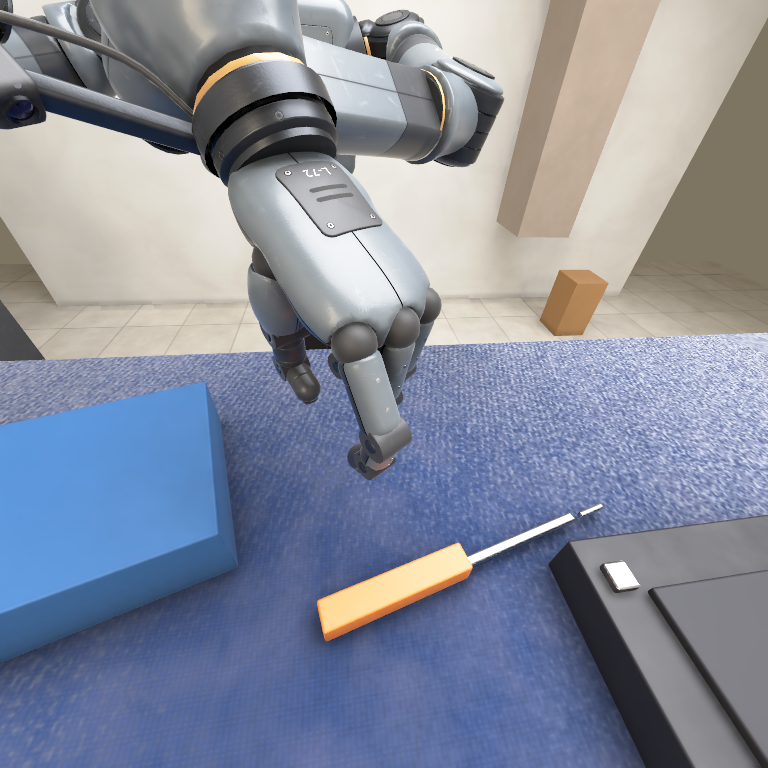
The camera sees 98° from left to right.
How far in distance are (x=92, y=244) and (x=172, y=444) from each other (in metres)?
2.129

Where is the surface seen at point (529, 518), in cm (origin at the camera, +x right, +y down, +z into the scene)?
(13.9, 12.8, 31.9)

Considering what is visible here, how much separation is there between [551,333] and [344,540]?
199.0 centimetres

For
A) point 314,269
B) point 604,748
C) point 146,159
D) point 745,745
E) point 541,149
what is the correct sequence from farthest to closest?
point 146,159
point 541,149
point 604,748
point 745,745
point 314,269

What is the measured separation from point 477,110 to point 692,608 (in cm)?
48.8

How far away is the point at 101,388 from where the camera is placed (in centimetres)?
42.7

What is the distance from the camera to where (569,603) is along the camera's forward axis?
26.1 cm

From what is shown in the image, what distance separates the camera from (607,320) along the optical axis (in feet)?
6.903

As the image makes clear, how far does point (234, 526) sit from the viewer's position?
0.983 ft

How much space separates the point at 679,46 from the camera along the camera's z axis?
1539 millimetres

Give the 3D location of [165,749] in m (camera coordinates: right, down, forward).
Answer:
(-0.129, 0.216, 0.197)

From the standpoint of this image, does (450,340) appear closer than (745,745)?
No

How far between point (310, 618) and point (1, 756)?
0.589ft

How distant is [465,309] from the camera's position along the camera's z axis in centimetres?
212.9

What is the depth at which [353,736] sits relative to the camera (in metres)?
0.205

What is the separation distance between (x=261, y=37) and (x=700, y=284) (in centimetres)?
362.2

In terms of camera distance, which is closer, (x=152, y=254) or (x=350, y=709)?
(x=350, y=709)

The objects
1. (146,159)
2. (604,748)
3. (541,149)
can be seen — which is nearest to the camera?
(604,748)

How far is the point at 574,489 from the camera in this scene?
1.132 ft

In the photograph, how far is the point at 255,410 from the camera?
41.0cm

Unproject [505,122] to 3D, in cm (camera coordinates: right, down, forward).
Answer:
(59.7, -128.5, 164.0)

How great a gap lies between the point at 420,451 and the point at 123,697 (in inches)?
11.42

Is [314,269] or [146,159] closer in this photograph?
[314,269]
